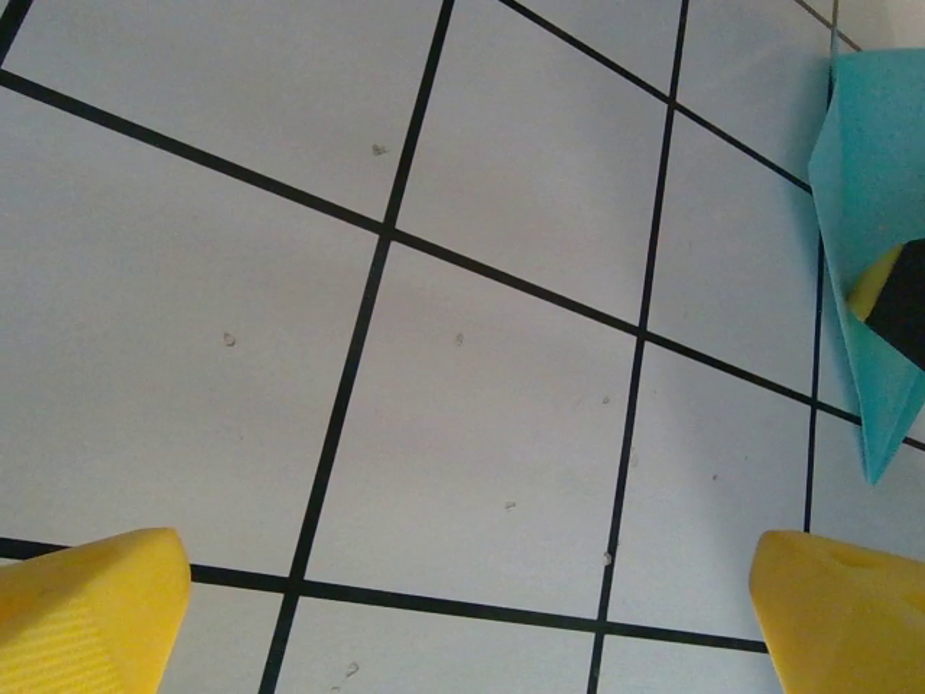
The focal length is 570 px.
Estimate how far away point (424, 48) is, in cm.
18.3
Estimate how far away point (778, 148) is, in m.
0.259
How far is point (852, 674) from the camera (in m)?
0.072
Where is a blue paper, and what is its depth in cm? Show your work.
Location: (869, 158)
Endpoints: (867, 52), (867, 476)
Apparent size = 476 − 52 = 424 px
Real size ≈ 20.9 cm
Depth = focal length × real size ÷ apparent size = 570 × 20.9 ÷ 424 = 28.1 cm
